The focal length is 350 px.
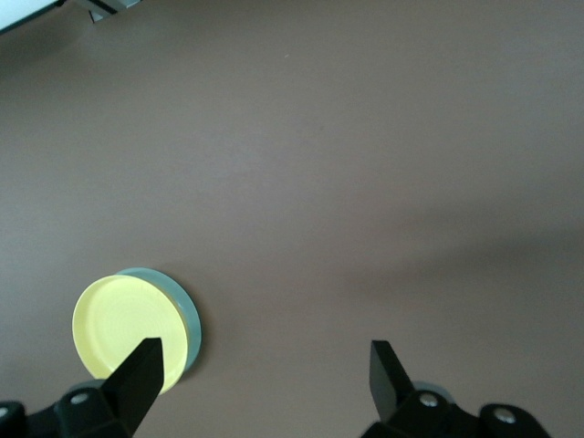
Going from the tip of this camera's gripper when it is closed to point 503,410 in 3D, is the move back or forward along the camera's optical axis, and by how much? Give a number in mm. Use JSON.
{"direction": "back", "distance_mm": 66}

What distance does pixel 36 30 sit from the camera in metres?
0.51

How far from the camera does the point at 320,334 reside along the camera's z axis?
0.48 meters

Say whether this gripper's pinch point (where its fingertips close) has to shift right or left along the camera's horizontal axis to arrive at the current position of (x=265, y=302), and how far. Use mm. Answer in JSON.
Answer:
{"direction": "left", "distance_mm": 30}

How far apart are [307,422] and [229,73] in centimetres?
49.2

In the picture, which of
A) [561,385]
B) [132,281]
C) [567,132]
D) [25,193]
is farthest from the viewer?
[25,193]

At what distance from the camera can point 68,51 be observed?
0.51 metres

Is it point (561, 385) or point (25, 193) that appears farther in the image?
point (25, 193)

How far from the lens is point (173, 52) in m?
0.47

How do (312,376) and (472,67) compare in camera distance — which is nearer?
(472,67)

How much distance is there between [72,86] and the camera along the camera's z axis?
51.2cm

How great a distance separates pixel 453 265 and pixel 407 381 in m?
0.35

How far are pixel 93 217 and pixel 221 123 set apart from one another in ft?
0.82

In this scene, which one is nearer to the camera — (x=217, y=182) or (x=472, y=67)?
(x=472, y=67)

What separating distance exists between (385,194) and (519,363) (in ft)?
0.86

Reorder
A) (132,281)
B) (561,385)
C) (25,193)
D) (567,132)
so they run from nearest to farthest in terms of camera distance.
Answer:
1. (567,132)
2. (561,385)
3. (132,281)
4. (25,193)

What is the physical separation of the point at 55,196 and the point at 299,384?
0.47 m

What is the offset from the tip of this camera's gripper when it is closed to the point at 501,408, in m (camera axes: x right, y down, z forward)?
(0.069, -0.007, -0.065)

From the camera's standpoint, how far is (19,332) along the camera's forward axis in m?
0.59

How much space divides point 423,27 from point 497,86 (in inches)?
4.23

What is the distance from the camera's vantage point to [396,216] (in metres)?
0.44

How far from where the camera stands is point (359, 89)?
16.84 inches

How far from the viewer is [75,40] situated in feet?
1.65

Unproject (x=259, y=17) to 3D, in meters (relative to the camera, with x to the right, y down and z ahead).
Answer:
(-0.044, -0.256, 0.443)

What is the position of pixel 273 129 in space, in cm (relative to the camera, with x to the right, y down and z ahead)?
(-2.7, -11.8, 45.7)

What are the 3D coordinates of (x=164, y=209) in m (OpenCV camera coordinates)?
(-0.186, -0.016, 0.505)

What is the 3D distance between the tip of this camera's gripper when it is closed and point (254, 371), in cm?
37.9
